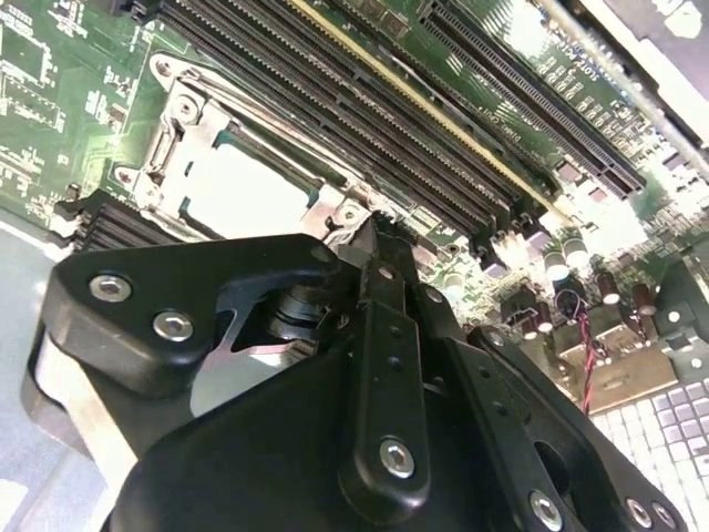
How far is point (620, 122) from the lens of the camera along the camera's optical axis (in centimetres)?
13.6

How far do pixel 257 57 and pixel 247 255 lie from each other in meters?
0.08

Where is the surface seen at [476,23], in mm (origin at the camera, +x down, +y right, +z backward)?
(-66, 34, -120)

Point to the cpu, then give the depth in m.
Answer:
(238, 188), 0.168 m

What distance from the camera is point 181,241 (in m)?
0.20

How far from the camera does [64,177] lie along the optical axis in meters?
0.19

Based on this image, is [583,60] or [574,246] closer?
[583,60]

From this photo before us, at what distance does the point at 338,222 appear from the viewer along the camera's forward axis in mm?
175

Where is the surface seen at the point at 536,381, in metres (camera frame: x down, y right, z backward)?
(0.028, 0.044, -0.105)

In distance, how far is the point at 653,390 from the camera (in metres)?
0.17

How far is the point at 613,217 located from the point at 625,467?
0.10 m

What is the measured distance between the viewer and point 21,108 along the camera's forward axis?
169 mm

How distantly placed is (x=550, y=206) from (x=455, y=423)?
3.33 inches

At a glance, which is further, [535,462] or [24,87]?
[24,87]

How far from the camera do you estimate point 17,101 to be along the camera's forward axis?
167 millimetres

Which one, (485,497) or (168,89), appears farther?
(168,89)

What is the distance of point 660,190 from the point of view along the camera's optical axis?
5.87 inches
